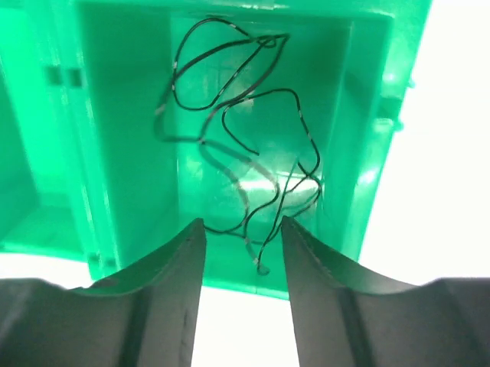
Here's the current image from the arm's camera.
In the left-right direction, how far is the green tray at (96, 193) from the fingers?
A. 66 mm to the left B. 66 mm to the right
A.

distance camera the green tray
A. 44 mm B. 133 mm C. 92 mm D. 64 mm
B.

